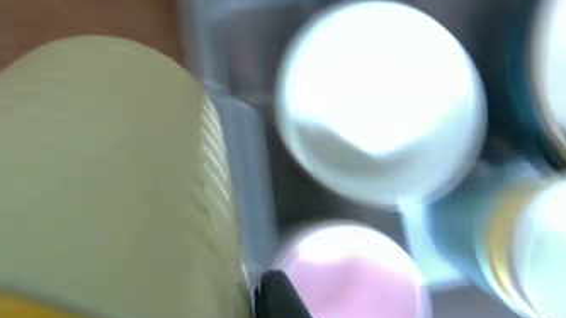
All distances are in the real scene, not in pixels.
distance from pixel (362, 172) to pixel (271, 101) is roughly 8.6 cm
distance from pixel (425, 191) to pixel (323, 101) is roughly 8.3 cm
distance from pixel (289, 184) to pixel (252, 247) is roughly 5.0 cm
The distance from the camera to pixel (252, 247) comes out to 38.7 cm.
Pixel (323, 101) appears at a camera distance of 34.6 cm.
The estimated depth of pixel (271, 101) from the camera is 39.0 cm.
